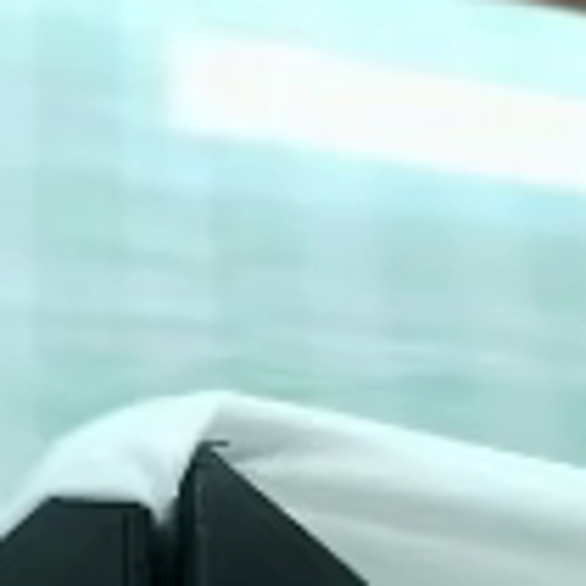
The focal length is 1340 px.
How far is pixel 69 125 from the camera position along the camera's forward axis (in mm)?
533

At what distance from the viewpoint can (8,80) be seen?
530mm

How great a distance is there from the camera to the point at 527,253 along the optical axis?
0.61m

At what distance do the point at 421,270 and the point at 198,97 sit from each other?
12.1cm

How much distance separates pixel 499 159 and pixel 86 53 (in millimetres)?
199

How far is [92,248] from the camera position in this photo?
514 millimetres

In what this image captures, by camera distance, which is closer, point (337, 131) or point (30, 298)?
point (30, 298)

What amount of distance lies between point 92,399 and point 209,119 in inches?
5.61

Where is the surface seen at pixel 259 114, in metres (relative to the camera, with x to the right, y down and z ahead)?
(-0.014, -0.077, 0.578)

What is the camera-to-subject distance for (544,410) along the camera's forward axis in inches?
22.69

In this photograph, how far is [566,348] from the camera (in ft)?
1.96

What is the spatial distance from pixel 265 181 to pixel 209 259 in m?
0.05

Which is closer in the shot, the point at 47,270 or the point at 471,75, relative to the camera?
the point at 47,270

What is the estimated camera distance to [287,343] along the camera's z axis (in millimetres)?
535

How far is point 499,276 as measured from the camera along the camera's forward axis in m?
0.60

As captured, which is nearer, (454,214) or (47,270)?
(47,270)

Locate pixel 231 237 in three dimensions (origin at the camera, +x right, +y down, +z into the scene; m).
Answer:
(-0.025, -0.023, 0.545)

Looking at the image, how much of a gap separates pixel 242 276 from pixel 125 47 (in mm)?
112

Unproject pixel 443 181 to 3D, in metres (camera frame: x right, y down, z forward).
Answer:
(0.067, -0.050, 0.608)

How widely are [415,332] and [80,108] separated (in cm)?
16.6

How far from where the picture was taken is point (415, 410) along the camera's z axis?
54.8 cm
